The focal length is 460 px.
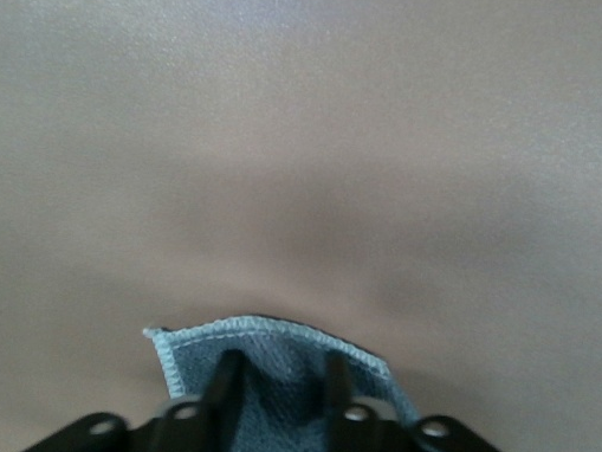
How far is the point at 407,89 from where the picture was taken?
5.39 inches

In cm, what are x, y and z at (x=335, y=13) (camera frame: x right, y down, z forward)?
(1.0, -6.3, 13.3)

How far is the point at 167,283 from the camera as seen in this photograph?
155 mm

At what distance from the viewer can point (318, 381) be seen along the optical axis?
147 mm

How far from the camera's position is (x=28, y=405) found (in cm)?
16.8

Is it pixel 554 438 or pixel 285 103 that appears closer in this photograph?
pixel 285 103

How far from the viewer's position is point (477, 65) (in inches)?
5.29

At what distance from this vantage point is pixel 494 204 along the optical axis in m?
0.144

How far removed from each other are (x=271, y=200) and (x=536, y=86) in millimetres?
89

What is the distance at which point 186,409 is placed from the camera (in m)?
0.124

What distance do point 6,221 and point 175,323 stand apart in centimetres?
6.4

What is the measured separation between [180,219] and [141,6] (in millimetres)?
65

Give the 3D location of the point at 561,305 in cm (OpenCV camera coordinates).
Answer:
(8.8, 2.7, 15.1)

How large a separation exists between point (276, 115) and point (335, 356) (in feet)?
0.263

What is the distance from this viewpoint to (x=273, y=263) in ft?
0.497

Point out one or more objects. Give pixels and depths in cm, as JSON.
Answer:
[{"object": "towel", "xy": [278, 372], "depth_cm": 14.6}]

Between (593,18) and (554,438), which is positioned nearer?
(593,18)
